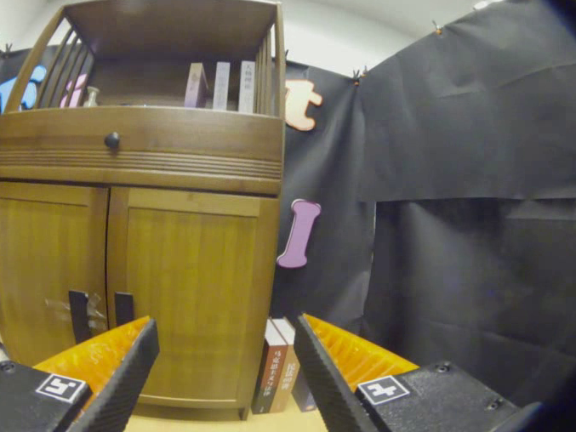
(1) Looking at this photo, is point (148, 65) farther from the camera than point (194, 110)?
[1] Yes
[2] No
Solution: 1
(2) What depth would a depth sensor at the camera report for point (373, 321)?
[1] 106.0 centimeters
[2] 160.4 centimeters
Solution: 1
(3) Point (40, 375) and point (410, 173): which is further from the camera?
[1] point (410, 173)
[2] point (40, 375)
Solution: 1
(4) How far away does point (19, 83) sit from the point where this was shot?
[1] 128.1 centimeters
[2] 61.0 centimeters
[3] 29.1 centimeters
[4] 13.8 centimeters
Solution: 3
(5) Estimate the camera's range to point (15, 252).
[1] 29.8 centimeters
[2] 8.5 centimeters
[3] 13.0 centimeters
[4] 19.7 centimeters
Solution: 1
